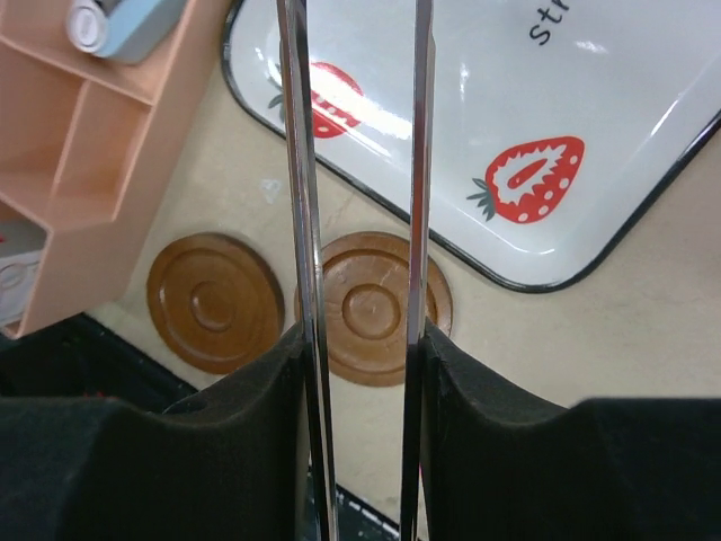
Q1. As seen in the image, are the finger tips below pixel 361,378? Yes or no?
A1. no

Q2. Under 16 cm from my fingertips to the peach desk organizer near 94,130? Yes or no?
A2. no

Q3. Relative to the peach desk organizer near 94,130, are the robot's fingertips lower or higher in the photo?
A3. lower

